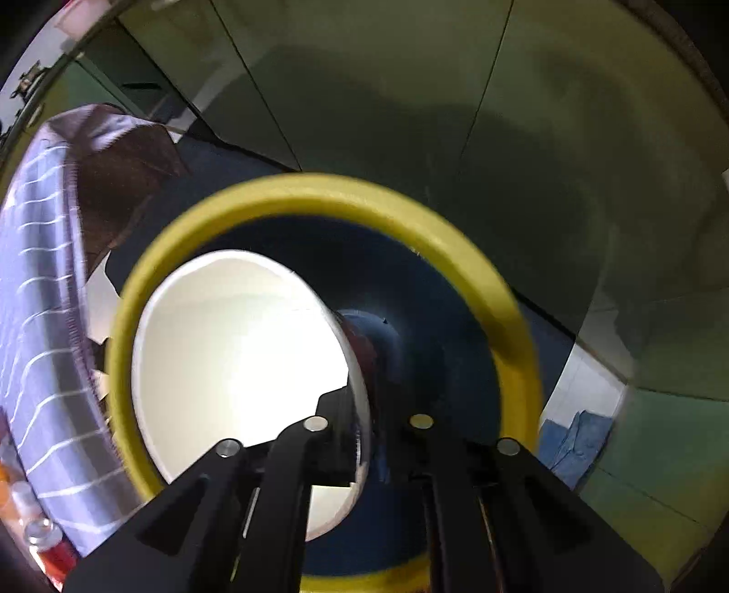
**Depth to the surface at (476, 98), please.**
8.7 in

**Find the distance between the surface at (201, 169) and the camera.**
35.1 in

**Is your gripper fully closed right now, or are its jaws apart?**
My gripper's jaws are slightly apart, with the edge of a white dish between them.

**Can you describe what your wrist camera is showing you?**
I'm looking down past my black gripper at a white dish and a round, dark blue container with a yellow rim. Striped bluish cloth hangs on the left, and greenish panels are on the right and at the top. A small piece of blue cloth lies on the pale floor to the right.

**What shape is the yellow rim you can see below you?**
A round ring.

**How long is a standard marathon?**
A standard marathon is 42.195 kilometres long, or about 26.2 miles.

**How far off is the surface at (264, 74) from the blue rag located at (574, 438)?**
49.8 in

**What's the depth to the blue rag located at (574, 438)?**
25.8 in

